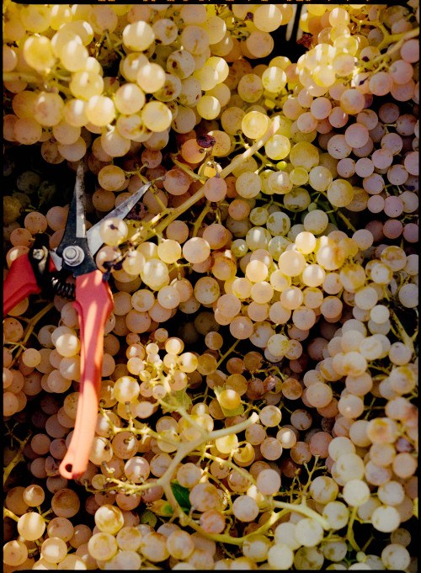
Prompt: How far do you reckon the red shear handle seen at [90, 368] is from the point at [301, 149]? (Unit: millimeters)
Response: roughly 150 mm

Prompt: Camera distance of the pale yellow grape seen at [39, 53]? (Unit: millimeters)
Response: It's 375 mm away.

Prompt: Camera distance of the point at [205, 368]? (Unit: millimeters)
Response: Depth: 428 mm.

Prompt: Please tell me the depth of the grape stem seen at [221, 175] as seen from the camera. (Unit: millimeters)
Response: Its depth is about 423 mm.

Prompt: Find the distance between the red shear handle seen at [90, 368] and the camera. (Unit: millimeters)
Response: The depth is 393 mm.

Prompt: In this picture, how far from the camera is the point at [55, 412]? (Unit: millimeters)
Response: Maybe 432 mm.

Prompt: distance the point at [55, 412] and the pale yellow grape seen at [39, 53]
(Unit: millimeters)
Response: approx 175 mm

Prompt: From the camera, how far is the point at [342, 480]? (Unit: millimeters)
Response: Close to 386 mm.

